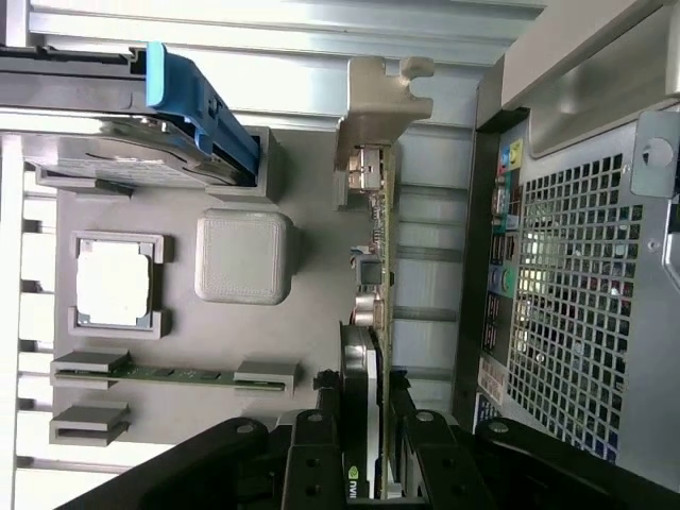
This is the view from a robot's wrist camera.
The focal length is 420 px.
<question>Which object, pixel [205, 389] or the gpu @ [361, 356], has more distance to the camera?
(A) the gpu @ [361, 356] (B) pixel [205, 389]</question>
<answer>(B)</answer>
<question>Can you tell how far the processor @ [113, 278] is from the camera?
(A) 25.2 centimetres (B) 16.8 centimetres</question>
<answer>(A)</answer>
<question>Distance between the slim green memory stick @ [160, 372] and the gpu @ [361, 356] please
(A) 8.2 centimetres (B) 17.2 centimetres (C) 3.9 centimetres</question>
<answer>(B)</answer>
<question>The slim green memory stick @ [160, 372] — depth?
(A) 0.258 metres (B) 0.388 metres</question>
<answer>(A)</answer>
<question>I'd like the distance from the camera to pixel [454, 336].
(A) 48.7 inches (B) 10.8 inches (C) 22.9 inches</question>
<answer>(B)</answer>
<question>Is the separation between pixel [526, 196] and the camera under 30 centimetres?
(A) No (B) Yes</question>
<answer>(B)</answer>
